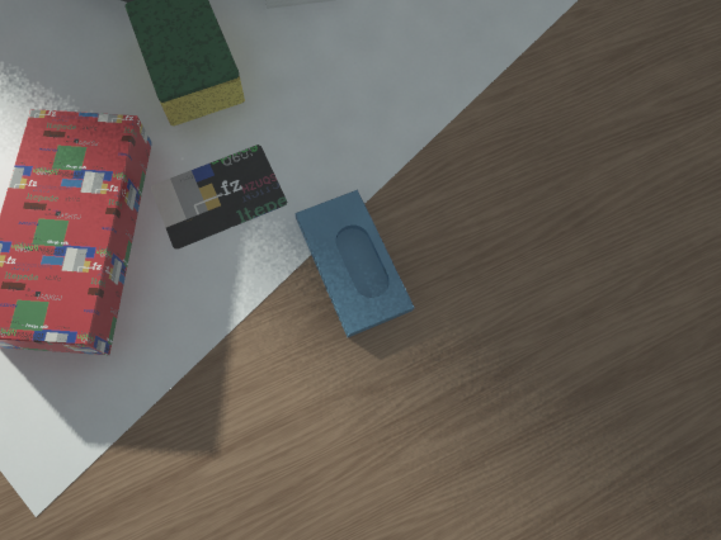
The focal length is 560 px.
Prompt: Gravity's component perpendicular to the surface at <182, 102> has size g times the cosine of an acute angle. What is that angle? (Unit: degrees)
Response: 89

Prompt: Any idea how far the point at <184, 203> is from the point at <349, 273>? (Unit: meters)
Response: 0.128

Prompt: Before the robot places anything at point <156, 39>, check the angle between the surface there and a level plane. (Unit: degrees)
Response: 0

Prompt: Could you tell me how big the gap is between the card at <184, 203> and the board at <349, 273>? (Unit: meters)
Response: 0.012

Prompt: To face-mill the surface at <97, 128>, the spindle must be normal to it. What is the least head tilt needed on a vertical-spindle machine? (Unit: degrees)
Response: 0

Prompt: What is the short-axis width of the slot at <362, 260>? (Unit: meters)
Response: 0.024

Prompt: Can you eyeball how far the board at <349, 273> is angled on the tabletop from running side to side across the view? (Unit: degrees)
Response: 66

